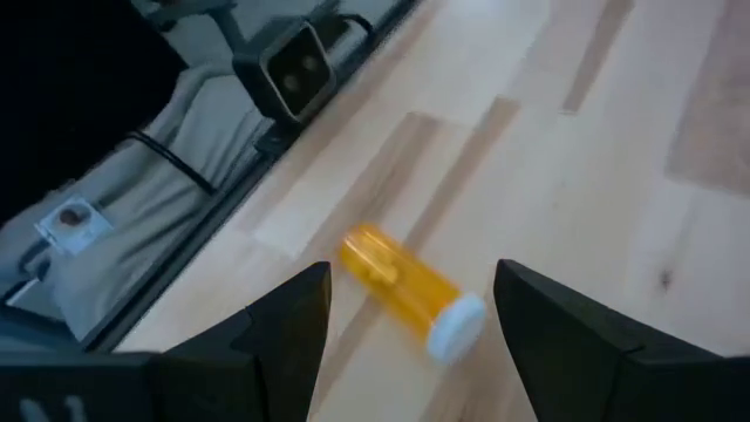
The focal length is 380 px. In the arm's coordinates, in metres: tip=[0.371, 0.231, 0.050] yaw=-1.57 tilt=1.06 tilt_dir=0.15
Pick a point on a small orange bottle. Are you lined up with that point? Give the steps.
Small orange bottle: at (443, 312)
Spot straight below the gripper: (432, 319)
Error right in the picture ~ 0.004 m
Error up in the picture ~ 0.001 m
Picture right, in the arm's axes = (cos(yaw), sin(yaw)) = (cos(-1.57), sin(-1.57)) = (0.001, -1.000)
Picture up, in the arm's axes = (-sin(yaw), cos(yaw)) = (1.000, 0.001)
Move = error right * picture right + error up * picture up = 0.004 * (0.001, -1.000) + 0.001 * (1.000, 0.001) = (0.001, -0.004) m
New position = tip + move = (0.371, 0.231) + (0.001, -0.004) = (0.372, 0.227) m
Distance to move = sqrt(0.001**2 + (-0.004)**2) = 0.004 m
Lined up (within 0.02 m)? 0.004 < 0.02, so yes
